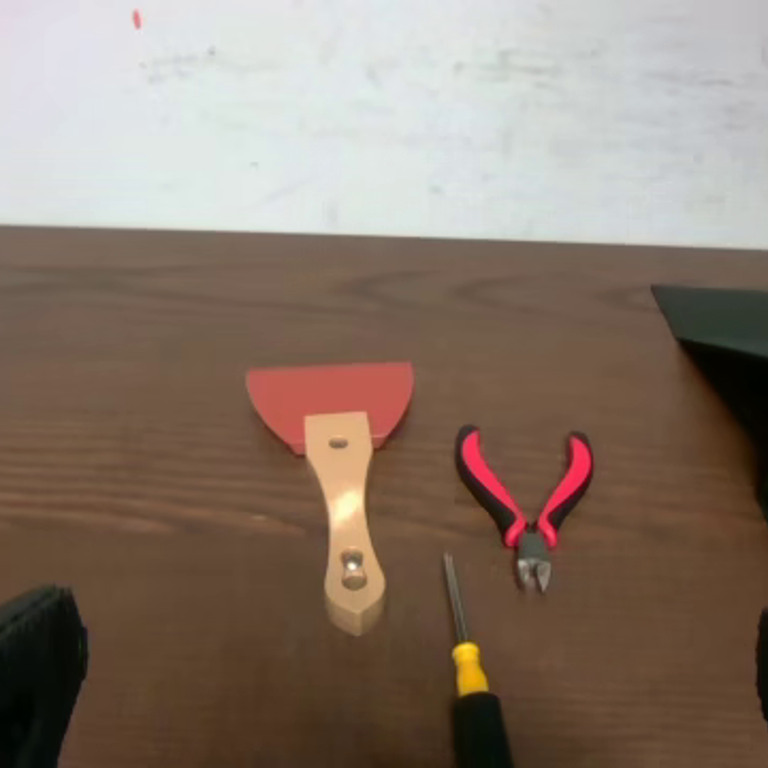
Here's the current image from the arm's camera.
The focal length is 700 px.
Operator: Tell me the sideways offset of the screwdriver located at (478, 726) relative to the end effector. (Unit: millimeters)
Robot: About 19 millimeters to the right, I think.
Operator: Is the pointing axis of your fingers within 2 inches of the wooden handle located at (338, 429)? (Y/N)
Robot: N
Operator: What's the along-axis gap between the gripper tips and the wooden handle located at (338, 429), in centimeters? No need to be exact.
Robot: 25 centimeters.
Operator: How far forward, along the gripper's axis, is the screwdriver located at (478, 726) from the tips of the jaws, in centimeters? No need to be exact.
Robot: Estimated 9 centimeters.
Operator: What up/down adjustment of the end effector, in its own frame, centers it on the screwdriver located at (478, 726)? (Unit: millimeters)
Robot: The up/down offset of the screwdriver located at (478, 726) from the tool axis, in the gripper's own frame, is 139 millimeters down.
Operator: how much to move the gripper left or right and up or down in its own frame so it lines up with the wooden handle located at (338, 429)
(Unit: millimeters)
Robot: Move the gripper 46 millimeters to the left and 110 millimeters down.
